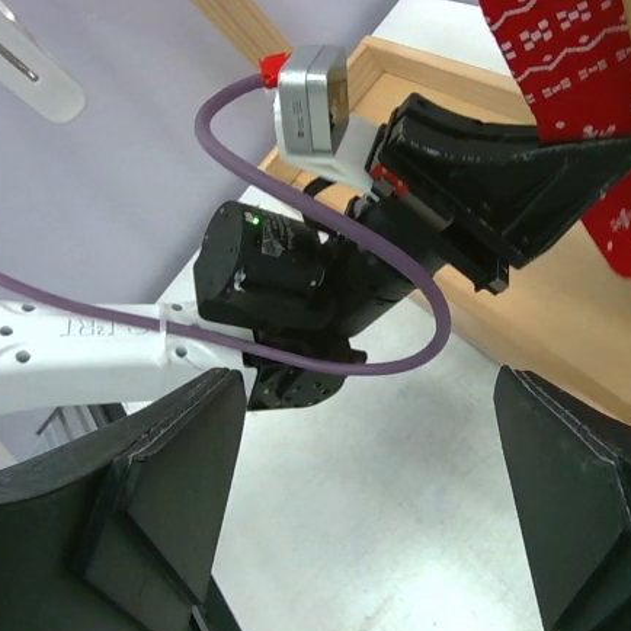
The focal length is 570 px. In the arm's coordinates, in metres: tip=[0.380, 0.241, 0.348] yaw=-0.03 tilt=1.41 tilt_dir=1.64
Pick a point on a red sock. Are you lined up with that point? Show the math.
Red sock: at (553, 10)
Going straight down, the gripper lands at: (597, 532)
Error right in the image ≈ 0.065 m (measured in the arm's xy plane; from this camera angle, the point appears left of the landing spot)
Error up in the image ≈ 0.158 m
Image right, in the arm's axes = (cos(yaw), sin(yaw)) = (cos(-0.03), sin(-0.03)) = (1.000, -0.030)
Image up, in the arm's axes = (-sin(yaw), cos(yaw)) = (0.030, 1.000)
Move = error right × image right + error up × image up = 0.065 × (1.000, -0.030) + 0.158 × (0.030, 1.000) = (0.070, 0.156) m
Target = tip + move = (0.380, 0.241) + (0.070, 0.156) = (0.450, 0.397) m
Length of the move = √(0.070² + 0.156²) = 0.171 m
Lined up (within 0.02 m)? 0.171 ≥ 0.02, so no
